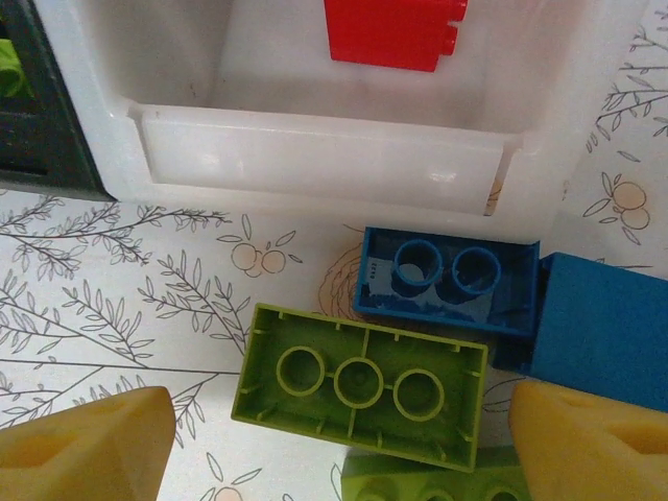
Working up from the photo's lower edge, would the upside-down green brick located at <360, 381> be met sooner than the upturned blue brick located at <449, 283>?
=> yes
To shove the upturned blue brick located at <449, 283> toward the middle of the image, which side of it do you press on, right or left?
=> right
